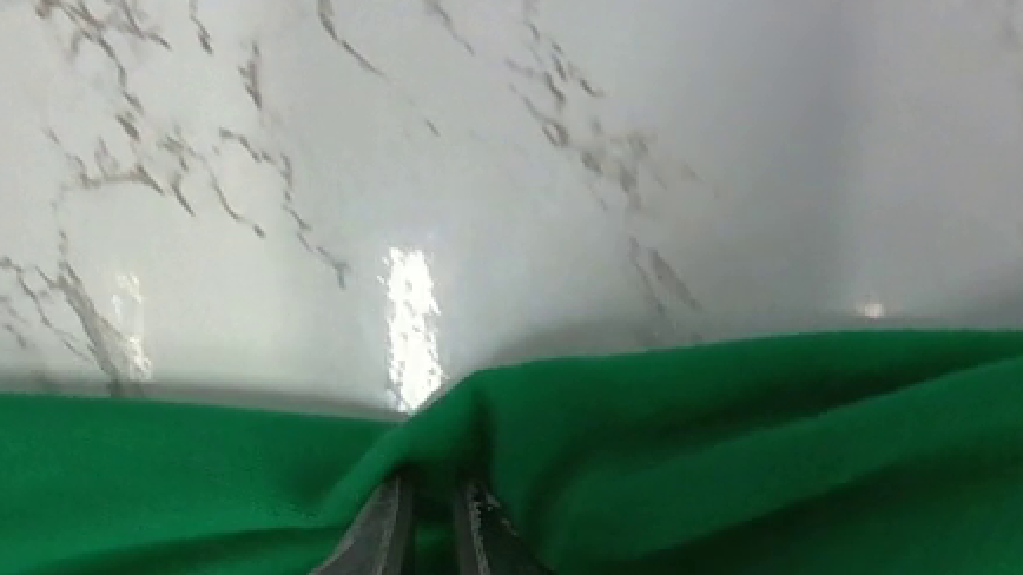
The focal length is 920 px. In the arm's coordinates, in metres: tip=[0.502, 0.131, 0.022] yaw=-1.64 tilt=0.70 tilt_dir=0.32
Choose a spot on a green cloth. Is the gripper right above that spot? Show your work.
Green cloth: at (814, 498)
Where the gripper would land: (433, 500)
Offset right in the picture ≈ 0.058 m
Offset up in the picture ≈ 0.006 m
Picture right, in the arm's axes = (cos(yaw), sin(yaw)) = (cos(-1.64), sin(-1.64)) = (-0.069, -0.998)
Picture up, in the arm's axes = (-sin(yaw), cos(yaw)) = (0.998, -0.069)
Move = offset right * picture right + offset up * picture up = 0.058 * (-0.069, -0.998) + 0.006 * (0.998, -0.069) = (0.002, -0.058) m
Target = tip + move = (0.502, 0.131) + (0.002, -0.058) = (0.504, 0.073) m
Distance to move = sqrt(0.002^2 + (-0.058)^2) = 0.058 m
Lined up (within 0.02 m)? 0.058 >= 0.02, so no
